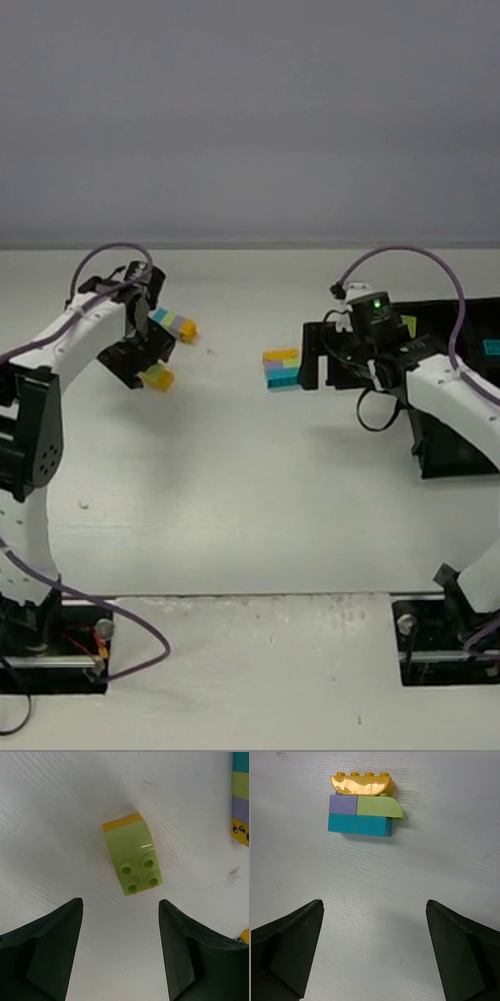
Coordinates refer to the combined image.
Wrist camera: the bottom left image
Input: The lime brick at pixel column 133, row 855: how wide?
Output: It's about 3.2 cm across.
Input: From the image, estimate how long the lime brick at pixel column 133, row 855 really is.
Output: I make the lime brick at pixel column 133, row 855 about 5.9 cm.
